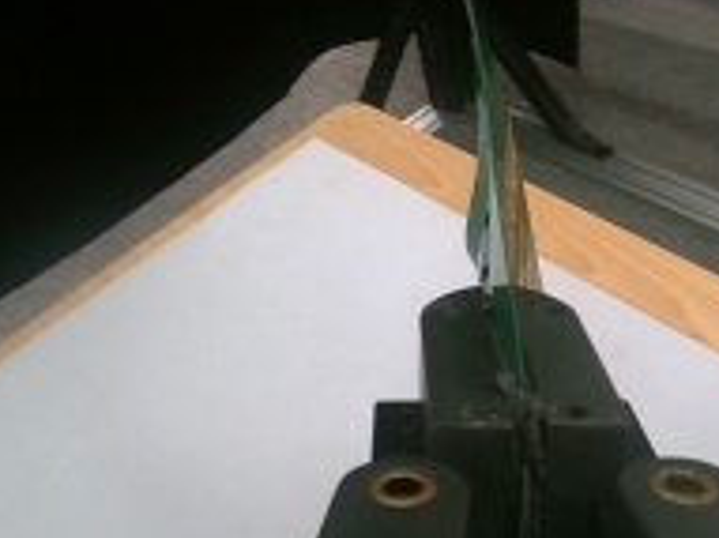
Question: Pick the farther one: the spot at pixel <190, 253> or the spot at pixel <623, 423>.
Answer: spot at pixel <190, 253>

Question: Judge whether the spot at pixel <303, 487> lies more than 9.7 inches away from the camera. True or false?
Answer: True

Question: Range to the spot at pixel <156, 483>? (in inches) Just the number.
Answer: 18.0

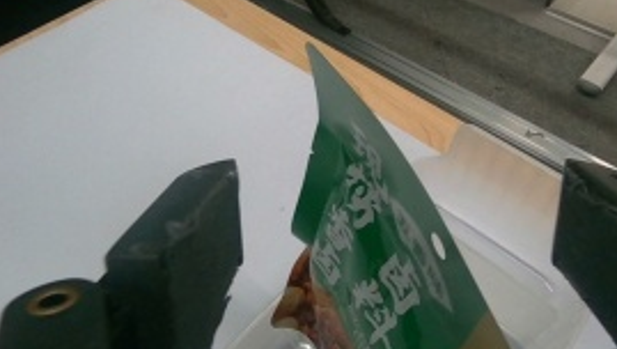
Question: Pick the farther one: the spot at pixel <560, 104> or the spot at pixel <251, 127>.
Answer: spot at pixel <560, 104>

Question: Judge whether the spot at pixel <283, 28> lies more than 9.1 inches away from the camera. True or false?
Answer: True

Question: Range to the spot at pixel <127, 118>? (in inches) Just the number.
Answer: 18.9

